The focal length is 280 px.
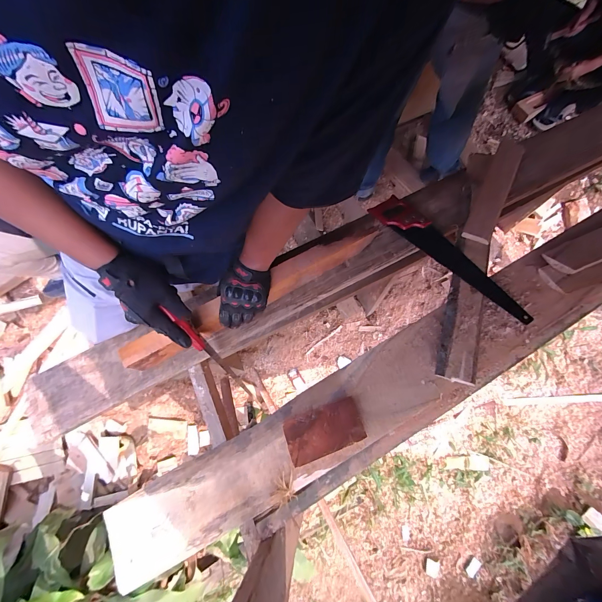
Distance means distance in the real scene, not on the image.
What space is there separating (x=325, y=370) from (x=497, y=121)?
1831 millimetres

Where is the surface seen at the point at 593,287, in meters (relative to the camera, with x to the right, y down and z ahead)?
(0.680, -0.030, 0.662)

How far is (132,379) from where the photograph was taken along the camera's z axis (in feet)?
2.20

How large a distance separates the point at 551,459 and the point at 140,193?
225.5 cm

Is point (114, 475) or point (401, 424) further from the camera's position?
point (114, 475)

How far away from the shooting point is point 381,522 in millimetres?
1584

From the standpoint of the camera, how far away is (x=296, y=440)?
0.59 meters

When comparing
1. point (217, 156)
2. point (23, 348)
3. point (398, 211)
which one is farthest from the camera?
point (23, 348)

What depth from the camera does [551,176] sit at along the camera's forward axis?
0.84 m

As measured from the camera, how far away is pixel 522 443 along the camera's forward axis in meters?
1.59

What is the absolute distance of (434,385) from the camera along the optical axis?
24.98 inches

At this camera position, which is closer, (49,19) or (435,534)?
(49,19)

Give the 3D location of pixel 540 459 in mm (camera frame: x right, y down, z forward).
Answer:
(1341, 885, 1595)

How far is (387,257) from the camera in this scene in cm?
76.3

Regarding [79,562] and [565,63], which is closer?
[79,562]

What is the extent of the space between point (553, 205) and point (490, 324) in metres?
1.54

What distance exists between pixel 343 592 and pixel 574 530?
125.5cm

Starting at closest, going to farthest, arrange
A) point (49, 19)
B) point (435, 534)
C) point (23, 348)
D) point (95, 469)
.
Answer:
1. point (49, 19)
2. point (95, 469)
3. point (23, 348)
4. point (435, 534)

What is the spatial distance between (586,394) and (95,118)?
2.29 metres

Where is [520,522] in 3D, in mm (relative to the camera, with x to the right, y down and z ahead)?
(1200, 1208, 1555)

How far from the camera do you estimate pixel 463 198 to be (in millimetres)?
793

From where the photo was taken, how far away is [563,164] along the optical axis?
2.681 feet

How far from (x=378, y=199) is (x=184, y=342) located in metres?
1.36
